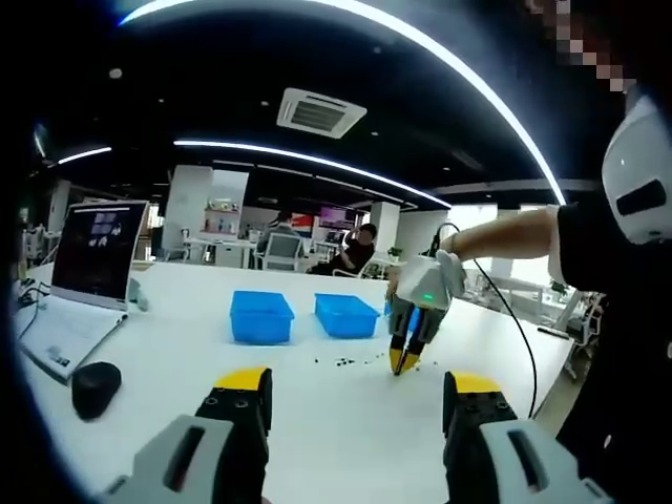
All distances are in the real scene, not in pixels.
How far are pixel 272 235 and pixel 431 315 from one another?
8.513ft

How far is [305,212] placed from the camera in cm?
505.7

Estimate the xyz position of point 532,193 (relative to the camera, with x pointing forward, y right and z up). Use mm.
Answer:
(2899, 3349, 1438)

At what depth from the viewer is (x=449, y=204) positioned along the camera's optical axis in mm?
4738

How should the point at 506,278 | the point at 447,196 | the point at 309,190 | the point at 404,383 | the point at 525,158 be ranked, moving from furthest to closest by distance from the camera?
the point at 309,190, the point at 447,196, the point at 506,278, the point at 525,158, the point at 404,383

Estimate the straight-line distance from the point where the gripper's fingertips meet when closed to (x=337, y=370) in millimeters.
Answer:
227

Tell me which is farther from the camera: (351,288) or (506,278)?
(506,278)

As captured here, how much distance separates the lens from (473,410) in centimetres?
6.6

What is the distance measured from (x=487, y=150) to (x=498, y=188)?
1188 mm

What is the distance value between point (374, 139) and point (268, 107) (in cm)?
155.4

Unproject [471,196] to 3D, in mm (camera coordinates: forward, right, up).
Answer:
(4091, 2583, 1604)

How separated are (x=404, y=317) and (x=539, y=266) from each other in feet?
15.211

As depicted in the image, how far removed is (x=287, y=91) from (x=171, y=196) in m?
3.919

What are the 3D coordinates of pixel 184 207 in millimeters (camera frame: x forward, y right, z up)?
(3708, -3720, 1414)

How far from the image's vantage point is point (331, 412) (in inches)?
8.79

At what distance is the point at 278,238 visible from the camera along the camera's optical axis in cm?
266.2

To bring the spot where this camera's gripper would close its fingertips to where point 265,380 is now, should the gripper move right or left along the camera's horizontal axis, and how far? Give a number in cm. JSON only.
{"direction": "left", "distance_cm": 4.1}

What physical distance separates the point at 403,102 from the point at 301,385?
259.3cm

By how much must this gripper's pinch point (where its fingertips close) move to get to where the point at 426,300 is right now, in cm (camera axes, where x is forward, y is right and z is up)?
(12.7, 9.1, 1.5)

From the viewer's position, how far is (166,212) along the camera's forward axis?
3514 mm

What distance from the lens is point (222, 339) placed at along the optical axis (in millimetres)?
333

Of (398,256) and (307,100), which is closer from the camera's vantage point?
(307,100)

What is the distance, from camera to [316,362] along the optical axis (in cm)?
33.4

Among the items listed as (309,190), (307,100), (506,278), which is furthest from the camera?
(309,190)

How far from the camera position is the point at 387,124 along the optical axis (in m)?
2.336

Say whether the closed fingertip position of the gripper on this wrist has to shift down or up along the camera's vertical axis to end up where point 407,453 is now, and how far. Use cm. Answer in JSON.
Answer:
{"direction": "down", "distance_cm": 13.6}

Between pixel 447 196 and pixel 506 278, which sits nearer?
pixel 506 278
